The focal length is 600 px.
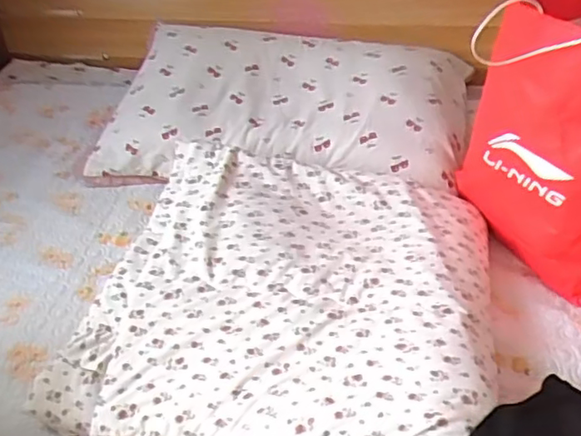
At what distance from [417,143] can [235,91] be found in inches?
15.26

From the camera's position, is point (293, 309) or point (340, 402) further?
point (293, 309)

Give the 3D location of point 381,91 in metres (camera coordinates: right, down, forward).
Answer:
(0.167, -0.231, 1.097)

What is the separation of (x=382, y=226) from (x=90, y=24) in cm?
102.8

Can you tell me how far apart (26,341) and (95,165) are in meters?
0.409

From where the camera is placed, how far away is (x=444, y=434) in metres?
0.614

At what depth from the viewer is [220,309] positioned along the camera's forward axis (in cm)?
75.6

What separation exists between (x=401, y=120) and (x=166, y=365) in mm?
600

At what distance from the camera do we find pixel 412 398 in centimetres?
63.6

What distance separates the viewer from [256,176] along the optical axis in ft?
3.083

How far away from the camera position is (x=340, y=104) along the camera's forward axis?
1.118 m

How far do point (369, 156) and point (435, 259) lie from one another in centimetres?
28.0

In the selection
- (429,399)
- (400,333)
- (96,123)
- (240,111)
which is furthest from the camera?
(96,123)

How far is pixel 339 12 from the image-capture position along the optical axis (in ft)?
4.612

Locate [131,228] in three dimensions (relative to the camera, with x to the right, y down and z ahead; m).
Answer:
(-0.282, 0.018, 1.061)

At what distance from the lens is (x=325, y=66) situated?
1.195 m

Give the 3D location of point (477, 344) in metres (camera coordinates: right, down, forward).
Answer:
(0.222, 0.151, 0.709)

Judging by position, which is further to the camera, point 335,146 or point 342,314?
point 335,146

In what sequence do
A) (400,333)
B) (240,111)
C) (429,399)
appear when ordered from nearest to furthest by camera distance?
(429,399)
(400,333)
(240,111)

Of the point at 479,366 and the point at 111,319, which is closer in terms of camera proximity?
the point at 479,366

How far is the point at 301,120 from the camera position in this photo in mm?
1121

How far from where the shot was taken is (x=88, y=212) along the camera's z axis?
3.542ft

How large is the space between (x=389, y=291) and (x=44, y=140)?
0.866 metres
